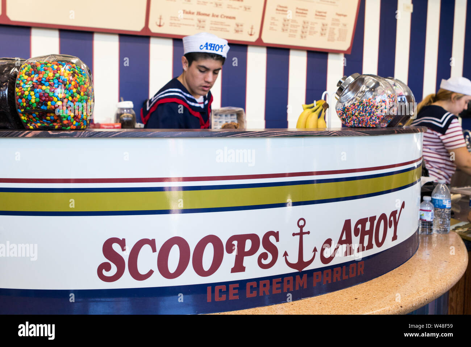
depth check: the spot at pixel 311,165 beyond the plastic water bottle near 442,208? no
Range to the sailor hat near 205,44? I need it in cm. roughly 310.0 centimeters
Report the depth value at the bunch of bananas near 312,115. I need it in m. roughly 2.751 meters
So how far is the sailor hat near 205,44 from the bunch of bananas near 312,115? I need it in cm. roughly 68.0 centimeters
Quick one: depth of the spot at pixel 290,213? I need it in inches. roughly 85.6 inches
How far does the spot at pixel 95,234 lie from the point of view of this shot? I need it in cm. roughly 204.6 centimeters
